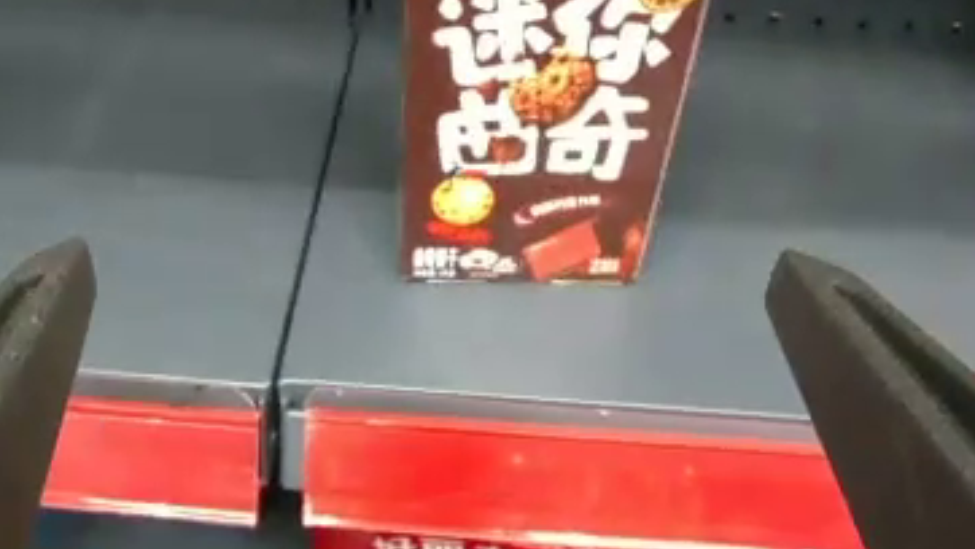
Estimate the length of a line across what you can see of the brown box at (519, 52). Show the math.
Real size ≈ 8.6 cm
Edge pixels: (408, 49), (690, 59)
Apparent size = √((690 − 408)² + (59 − 49)²) = 282 px
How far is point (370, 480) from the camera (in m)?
0.283
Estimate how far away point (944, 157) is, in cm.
39.4
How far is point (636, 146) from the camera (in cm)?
28.5
